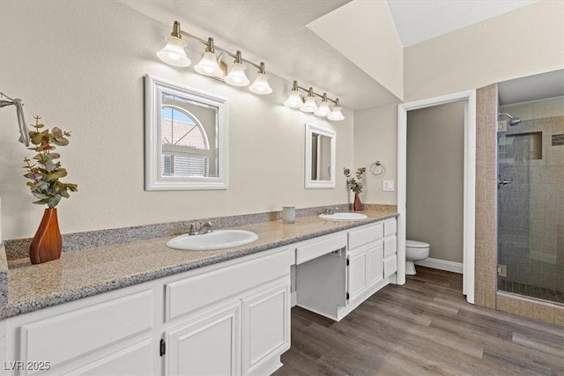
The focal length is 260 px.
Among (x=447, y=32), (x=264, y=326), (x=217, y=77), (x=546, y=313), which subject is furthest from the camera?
(x=447, y=32)

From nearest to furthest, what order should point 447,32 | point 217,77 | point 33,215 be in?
point 33,215 → point 217,77 → point 447,32

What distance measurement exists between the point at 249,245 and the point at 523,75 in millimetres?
2673

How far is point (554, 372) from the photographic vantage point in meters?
1.51

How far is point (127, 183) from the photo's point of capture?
1.38 m

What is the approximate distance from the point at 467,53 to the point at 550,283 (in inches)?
87.7

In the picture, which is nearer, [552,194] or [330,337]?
[330,337]

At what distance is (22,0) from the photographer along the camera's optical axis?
110cm

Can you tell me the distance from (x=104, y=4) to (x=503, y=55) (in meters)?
3.03

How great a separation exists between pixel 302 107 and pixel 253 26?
2.91ft

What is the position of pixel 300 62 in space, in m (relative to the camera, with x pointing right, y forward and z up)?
(0.14, 1.98, 0.95)

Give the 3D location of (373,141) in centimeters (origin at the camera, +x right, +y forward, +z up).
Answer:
(108, 308, 55)

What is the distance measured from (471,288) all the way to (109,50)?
3306 millimetres

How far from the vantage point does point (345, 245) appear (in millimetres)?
2018

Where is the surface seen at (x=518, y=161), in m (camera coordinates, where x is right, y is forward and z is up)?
(2.18, 2.39, 0.24)

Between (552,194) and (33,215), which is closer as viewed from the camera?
(33,215)

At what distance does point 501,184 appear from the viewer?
2398 millimetres

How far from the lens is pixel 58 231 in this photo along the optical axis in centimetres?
105

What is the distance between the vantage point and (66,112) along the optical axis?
3.93 feet

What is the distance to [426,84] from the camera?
2.73 metres

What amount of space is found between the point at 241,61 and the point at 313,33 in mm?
503

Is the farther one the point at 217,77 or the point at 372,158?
the point at 372,158

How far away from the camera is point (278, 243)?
4.61ft
